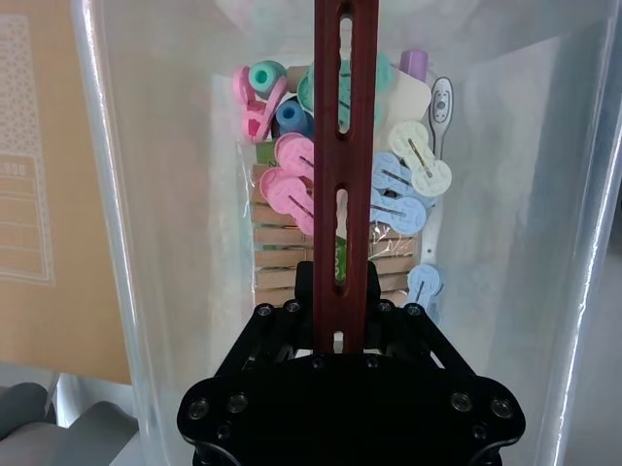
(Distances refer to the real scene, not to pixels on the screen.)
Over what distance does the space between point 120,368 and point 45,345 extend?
0.116 m

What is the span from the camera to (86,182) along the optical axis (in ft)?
1.502

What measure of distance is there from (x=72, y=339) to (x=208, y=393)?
516mm

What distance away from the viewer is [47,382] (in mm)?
636

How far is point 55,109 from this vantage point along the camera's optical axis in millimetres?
438

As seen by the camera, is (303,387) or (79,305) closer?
(303,387)

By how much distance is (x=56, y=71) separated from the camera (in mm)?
425

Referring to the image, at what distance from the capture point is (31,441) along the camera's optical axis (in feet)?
1.814

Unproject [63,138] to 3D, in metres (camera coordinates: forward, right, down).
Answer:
(0.446, -0.290, -0.113)

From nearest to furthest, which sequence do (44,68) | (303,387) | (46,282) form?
(303,387)
(44,68)
(46,282)

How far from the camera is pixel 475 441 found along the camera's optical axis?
0.324 feet

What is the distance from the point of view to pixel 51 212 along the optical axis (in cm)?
47.8

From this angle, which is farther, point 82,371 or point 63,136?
point 82,371

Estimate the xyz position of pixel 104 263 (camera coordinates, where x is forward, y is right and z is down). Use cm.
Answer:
(48.5, -26.2, 3.8)

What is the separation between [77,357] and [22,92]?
0.349 metres

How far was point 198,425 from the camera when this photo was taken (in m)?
0.104

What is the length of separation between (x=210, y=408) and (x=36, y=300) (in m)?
0.537

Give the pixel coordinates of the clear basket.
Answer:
[108,193]
